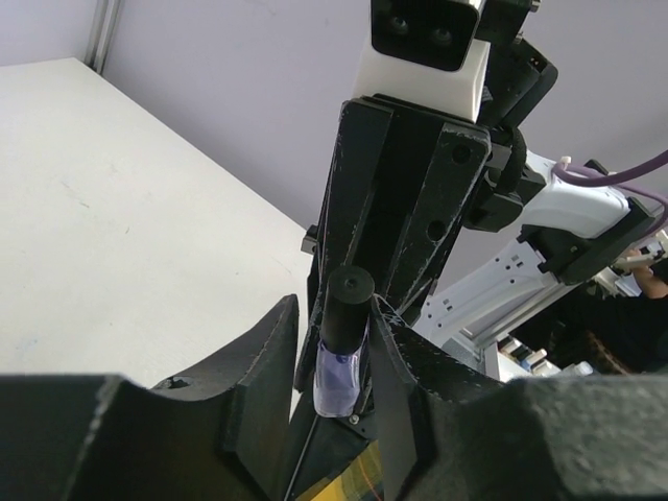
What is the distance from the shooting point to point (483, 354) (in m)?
0.910

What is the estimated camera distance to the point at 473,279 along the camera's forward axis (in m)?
0.548

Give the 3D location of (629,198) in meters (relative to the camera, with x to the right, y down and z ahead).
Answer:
(0.303, -0.060, 0.418)

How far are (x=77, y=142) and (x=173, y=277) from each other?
0.290 m

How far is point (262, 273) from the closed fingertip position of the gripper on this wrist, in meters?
0.569

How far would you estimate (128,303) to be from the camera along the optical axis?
531 millimetres

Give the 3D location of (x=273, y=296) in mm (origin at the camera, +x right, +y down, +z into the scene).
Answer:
(-104, 67, 684)

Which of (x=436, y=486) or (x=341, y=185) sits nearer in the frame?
(x=436, y=486)

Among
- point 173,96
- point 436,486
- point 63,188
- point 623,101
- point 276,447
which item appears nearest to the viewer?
point 436,486

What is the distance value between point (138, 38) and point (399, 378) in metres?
0.938

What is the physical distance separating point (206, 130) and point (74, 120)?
0.246 meters

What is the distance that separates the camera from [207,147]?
0.879 m

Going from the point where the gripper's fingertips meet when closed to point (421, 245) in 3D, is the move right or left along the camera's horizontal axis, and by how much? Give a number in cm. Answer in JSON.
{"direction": "right", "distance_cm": 3.8}

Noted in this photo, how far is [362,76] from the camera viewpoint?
0.186 m

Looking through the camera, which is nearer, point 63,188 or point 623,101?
point 63,188

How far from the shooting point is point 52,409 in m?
0.033

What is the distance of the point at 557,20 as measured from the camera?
0.608m

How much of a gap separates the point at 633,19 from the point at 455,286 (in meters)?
0.465

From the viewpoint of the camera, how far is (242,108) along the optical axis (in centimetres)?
81.6

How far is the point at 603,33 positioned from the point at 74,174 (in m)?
0.820

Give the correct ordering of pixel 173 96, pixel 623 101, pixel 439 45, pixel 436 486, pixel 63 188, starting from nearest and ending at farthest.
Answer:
pixel 436 486, pixel 439 45, pixel 63 188, pixel 623 101, pixel 173 96

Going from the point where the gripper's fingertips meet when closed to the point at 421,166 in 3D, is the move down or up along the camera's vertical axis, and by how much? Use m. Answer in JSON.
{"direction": "up", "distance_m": 0.057}

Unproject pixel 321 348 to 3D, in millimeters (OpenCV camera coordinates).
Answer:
(-5, 33, 147)

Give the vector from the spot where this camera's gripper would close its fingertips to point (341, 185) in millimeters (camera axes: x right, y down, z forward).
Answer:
(4, -48, 29)

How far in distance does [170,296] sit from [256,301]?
0.135 m

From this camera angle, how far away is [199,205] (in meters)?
0.725

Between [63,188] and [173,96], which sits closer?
[63,188]
